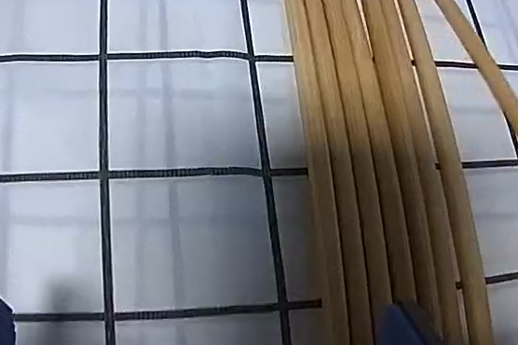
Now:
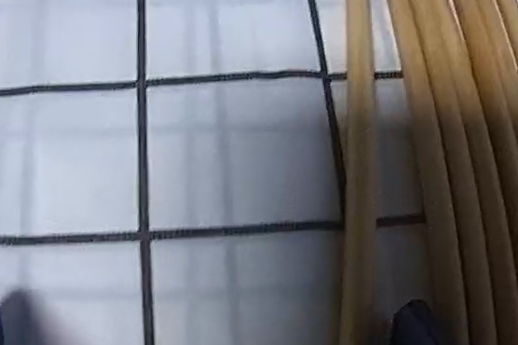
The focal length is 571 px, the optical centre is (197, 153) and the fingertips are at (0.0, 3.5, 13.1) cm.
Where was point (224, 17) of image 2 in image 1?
[171, 7]
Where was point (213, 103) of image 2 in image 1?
[161, 74]
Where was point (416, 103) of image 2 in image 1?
[324, 83]
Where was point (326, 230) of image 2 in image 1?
[249, 175]
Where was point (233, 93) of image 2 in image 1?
[177, 67]
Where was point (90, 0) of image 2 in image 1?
out of view
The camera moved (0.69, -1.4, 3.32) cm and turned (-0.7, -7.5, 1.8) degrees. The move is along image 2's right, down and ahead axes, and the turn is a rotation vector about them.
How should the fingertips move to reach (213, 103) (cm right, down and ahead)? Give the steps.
Same point in image 1: (161, 74)
Lens distortion: small
Without the rotation = (161, 74) rotated by (0.7, 7.5, -1.8) degrees = (233, 67)
Parallax in y = 67 - 103 = -36 px
Pixels from centre = 67 - 153 = -86 px
Depth = (focal length * move down - pixels from centre * move ahead) / parallax = (571 * (-1.4) - (-86) * 3.32) / (-36) = (-799.4 - (-285.52)) / (-36) = -513.88 / (-36) = 14.3 cm
Right of the camera = (x - centre x) * depth / focal length = (213 - 197) * 14.3 / 571 = 0.4 cm
Down from the camera = (y - centre y) * depth / focal length = (103 - 153) * 14.3 / 571 = -1.3 cm
Offset = (right, down, depth) - fingertips = (0.4, -1.3, 14.3) - (0.0, 3.5, 13.1) = (0.4, -4.8, 1.2) cm
If I closed now, would that point be between the fingertips? no
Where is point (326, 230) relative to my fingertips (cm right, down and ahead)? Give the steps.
Same point in image 1: (249, 175)
Lens distortion: small
Without the rotation = (249, 175) rotated by (0.7, 7.5, -1.8) degrees = (326, 166)
Parallax in y = 166 - 230 = -64 px
Pixels from centre = 166 - 153 = 13 px
Depth = (focal length * move down - pixels from centre * move ahead) / parallax = (571 * (-1.4) - 13 * 3.32) / (-64) = (-799.4 - 43.16) / (-64) = -842.56 / (-64) = 13.2 cm
Right of the camera = (x - centre x) * depth / focal length = (326 - 197) * 13.2 / 571 = 3.0 cm
Down from the camera = (y - centre y) * depth / focal length = (230 - 153) * 13.2 / 571 = 1.8 cm
Offset = (right, down, depth) - fingertips = (3.0, 1.8, 13.2) - (0.0, 3.5, 13.1) = (3.0, -1.7, 0.1) cm
If I closed now, would that point be between the fingertips? maybe
